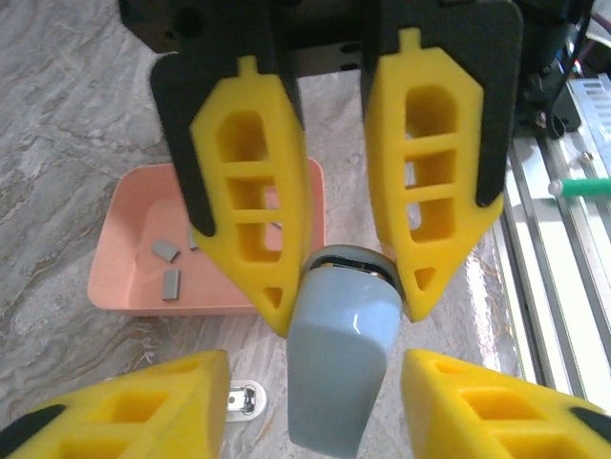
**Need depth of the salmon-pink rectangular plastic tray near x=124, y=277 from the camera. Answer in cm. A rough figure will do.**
Roughly 32 centimeters.

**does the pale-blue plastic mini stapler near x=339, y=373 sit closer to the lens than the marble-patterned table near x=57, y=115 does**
Yes.

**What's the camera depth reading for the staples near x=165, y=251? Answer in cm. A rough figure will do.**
Roughly 33 centimeters.

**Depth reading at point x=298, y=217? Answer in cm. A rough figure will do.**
Roughly 9 centimeters.

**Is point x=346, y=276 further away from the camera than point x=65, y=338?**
No.

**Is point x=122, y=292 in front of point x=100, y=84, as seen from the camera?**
Yes.

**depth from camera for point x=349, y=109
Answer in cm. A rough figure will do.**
Roughly 40 centimeters.

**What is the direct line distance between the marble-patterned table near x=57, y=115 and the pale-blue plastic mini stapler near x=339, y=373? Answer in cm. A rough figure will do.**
Roughly 50 centimeters.

